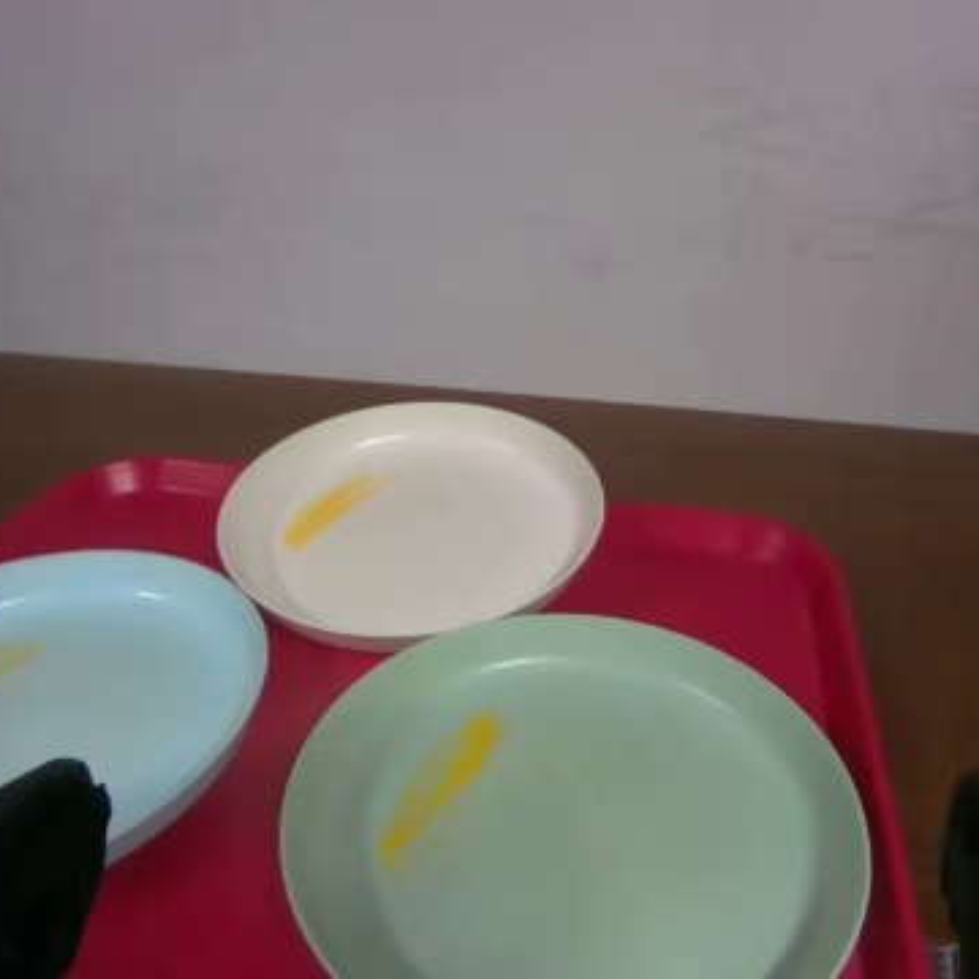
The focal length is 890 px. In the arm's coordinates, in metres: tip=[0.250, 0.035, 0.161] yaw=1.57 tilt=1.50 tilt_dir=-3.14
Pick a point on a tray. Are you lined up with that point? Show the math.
Tray: pixel (702, 572)
Spot straight below the gripper: below the picture
Gap right in the picture ~ 0.089 m
Gap up in the picture ~ 0.297 m
Picture right, in the arm's axes = (cos(yaw), sin(yaw)) = (cos(1.57), sin(1.57)) = (0.001, 1.000)
Picture up, in the arm's axes = (-sin(yaw), cos(yaw)) = (-1.000, 0.001)
Move = gap right * picture right + gap up * picture up = 0.089 * (0.001, 1.000) + 0.297 * (-1.000, 0.001) = (-0.297, 0.089) m
Target = tip + move = (0.250, 0.035) + (-0.297, 0.089) = (-0.047, 0.124) m
Length of the move = sqrt((-0.297)**2 + 0.089**2) = 0.310 m
Lined up (within 0.02 m)? 0.310 >= 0.02, so no
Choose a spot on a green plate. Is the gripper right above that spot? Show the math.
Green plate: pixel (575, 814)
Spot straight below the gripper: below the picture
Gap right in the picture ~ 0.020 m
Gap up in the picture ~ 0.148 m
Picture right, in the arm's axes = (cos(yaw), sin(yaw)) = (cos(1.57), sin(1.57)) = (0.001, 1.000)
Picture up, in the arm's axes = (-sin(yaw), cos(yaw)) = (-1.000, 0.001)
Move = gap right * picture right + gap up * picture up = 0.020 * (0.001, 1.000) + 0.148 * (-1.000, 0.001) = (-0.148, 0.020) m
Target = tip + move = (0.250, 0.035) + (-0.148, 0.020) = (0.102, 0.055) m
Length of the move = sqrt((-0.148)**2 + 0.020**2) = 0.149 m
Lined up (within 0.02 m)? 0.149 >= 0.02, so no
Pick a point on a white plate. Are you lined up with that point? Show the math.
White plate: pixel (99, 643)
Spot straight below the gripper: below the picture
Gap right in the picture ~ -0.182 m
Gap up in the picture ~ 0.234 m
Picture right, in the arm's axes = (cos(yaw), sin(yaw)) = (cos(1.57), sin(1.57)) = (0.001, 1.000)
Picture up, in the arm's axes = (-sin(yaw), cos(yaw)) = (-1.000, 0.001)
Move = gap right * picture right + gap up * picture up = -0.182 * (0.001, 1.000) + 0.234 * (-1.000, 0.001) = (-0.234, -0.182) m
Target = tip + move = (0.250, 0.035) + (-0.234, -0.182) = (0.016, -0.147) m
Length of the move = sqrt((-0.234)**2 + (-0.182)**2) = 0.296 m
Lined up (within 0.02 m)? 0.296 >= 0.02, so no
